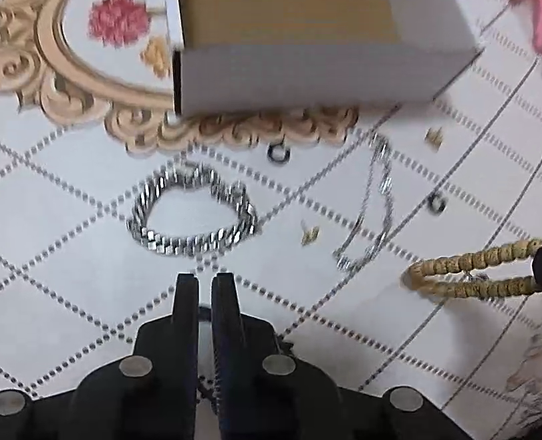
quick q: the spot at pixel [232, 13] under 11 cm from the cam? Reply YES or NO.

NO

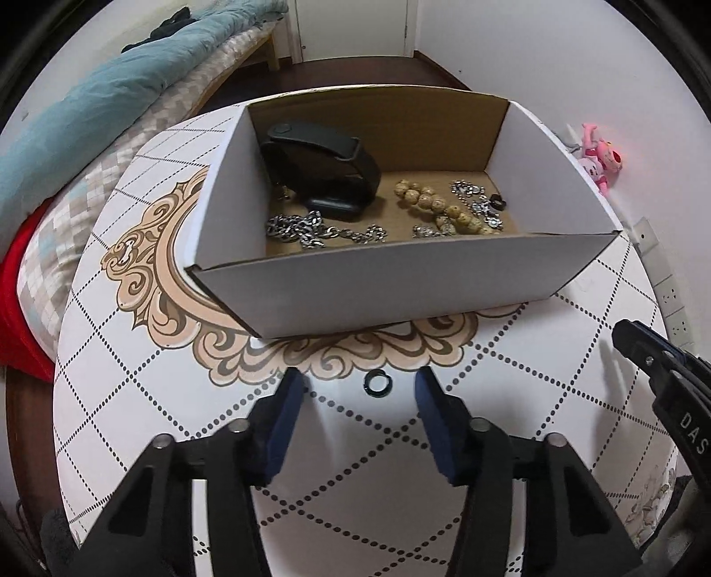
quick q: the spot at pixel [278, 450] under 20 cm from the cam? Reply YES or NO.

YES

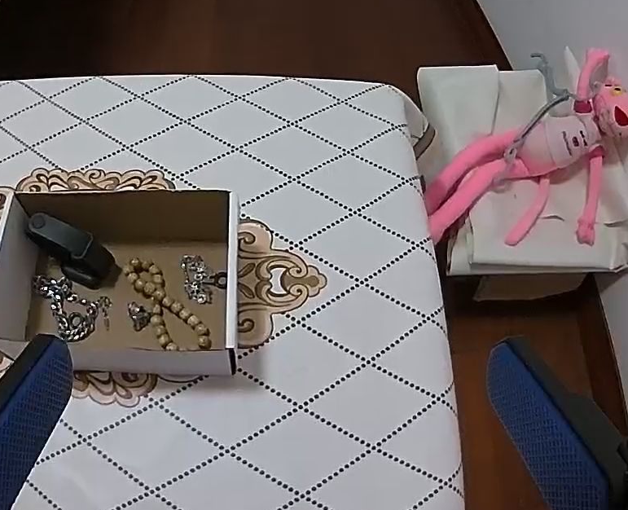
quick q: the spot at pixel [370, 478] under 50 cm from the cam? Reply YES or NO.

YES

